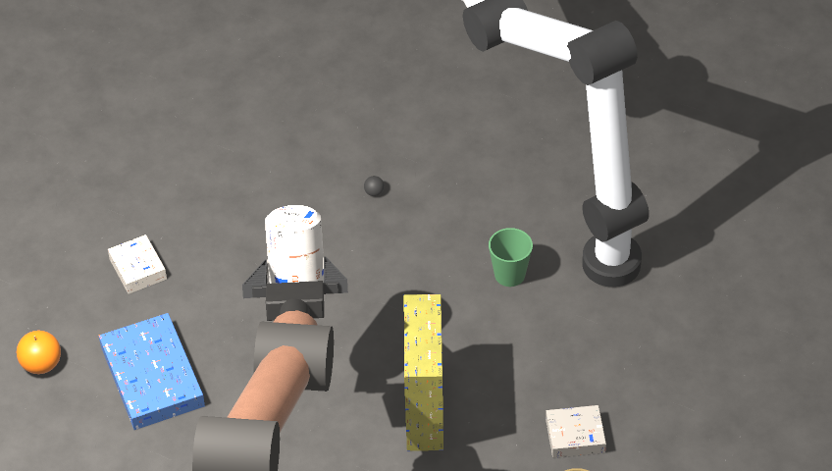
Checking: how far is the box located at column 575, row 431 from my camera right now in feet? 11.7 ft.
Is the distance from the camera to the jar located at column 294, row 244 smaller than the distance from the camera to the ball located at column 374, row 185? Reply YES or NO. YES.
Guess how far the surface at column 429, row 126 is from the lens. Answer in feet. 13.2 ft.
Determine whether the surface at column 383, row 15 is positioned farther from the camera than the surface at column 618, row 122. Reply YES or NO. YES.
